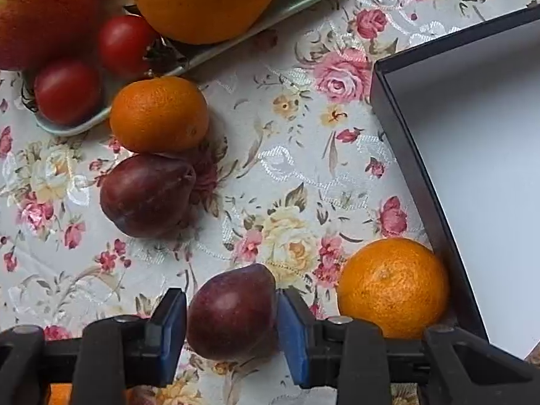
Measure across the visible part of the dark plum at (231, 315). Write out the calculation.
Physical size ≈ 3.4 cm
Endpoints: (231, 270), (231, 360)
Apparent size = 360 - 270 = 90 px
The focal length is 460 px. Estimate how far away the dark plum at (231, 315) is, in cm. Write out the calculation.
Depth = focal length × physical size / apparent size = 460 × 3.4 / 90 = 17.4 cm
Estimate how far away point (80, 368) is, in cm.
7.1
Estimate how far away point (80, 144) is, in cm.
22.3
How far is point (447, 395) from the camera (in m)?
0.063
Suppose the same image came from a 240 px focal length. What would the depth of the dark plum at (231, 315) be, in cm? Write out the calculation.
Depth = focal length × physical size / apparent size = 240 × 3.4 / 90 = 9.1 cm
